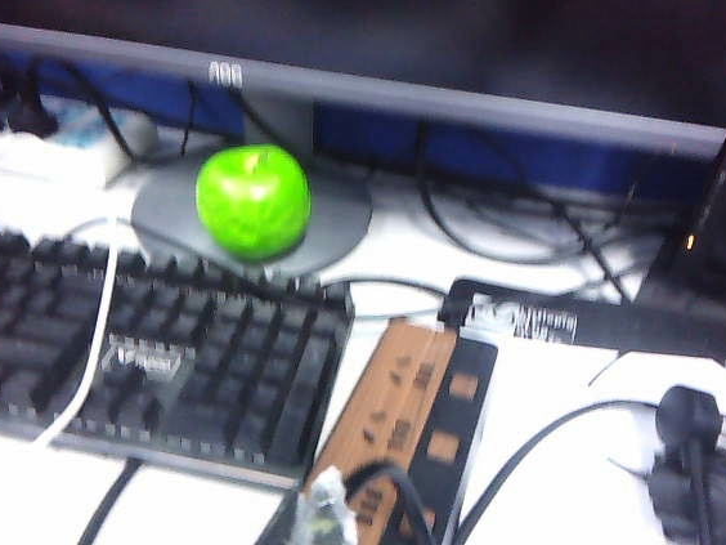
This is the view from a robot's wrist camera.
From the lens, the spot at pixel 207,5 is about 0.365 meters away.
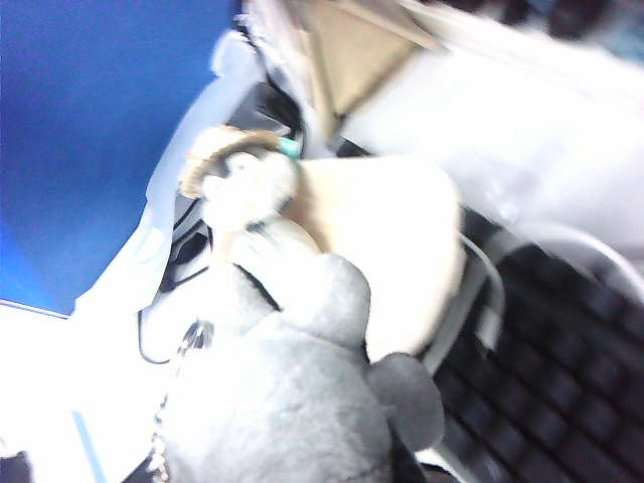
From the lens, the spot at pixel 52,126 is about 0.443 meters away.
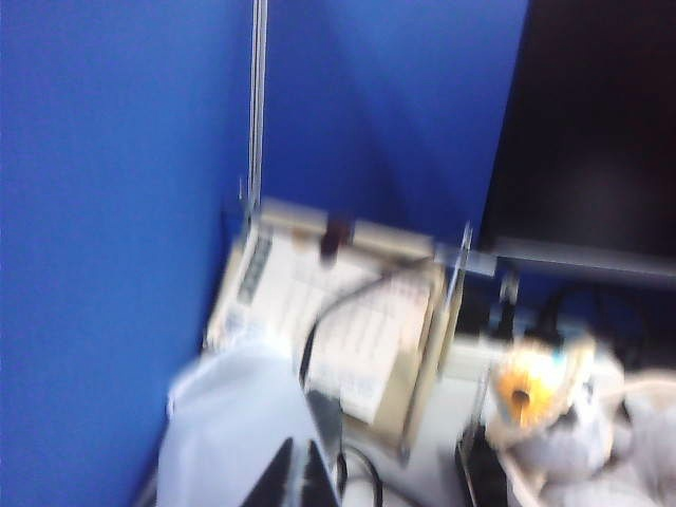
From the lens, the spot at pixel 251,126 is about 0.521 meters away.
